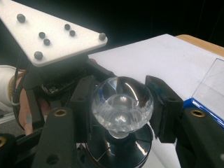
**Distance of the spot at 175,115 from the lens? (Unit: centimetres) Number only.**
7.7

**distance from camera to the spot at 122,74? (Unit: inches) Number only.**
15.8

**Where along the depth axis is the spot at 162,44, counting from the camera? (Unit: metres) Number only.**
0.533

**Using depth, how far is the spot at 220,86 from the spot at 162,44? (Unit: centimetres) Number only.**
30.6

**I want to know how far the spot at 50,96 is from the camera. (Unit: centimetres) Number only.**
14.2

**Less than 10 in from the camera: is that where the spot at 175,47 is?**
No

